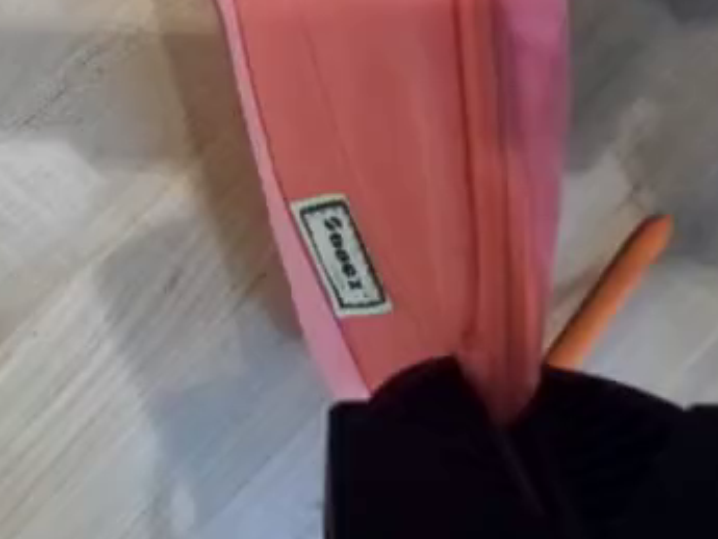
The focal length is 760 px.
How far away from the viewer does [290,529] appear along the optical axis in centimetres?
26.3

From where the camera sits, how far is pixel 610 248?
29.0 cm

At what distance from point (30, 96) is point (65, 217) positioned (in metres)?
0.037

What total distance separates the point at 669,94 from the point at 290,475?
19.5 centimetres

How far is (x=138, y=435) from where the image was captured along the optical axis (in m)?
0.243

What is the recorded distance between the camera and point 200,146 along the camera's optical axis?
0.240 metres

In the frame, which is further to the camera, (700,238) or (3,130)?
(700,238)

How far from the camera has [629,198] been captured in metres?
0.290

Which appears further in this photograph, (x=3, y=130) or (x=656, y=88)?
(x=656, y=88)

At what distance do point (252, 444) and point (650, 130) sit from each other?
0.184 meters

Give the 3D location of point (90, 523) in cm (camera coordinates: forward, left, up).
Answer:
(24.1, 8.9, -8.4)

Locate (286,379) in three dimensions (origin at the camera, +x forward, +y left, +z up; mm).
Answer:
(256, 25, -38)

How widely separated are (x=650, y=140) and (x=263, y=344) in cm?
16.1

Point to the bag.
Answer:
(379, 121)

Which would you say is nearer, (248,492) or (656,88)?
(248,492)

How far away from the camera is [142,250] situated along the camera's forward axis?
237 mm

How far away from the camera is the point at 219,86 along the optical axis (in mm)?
240

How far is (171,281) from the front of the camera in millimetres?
241
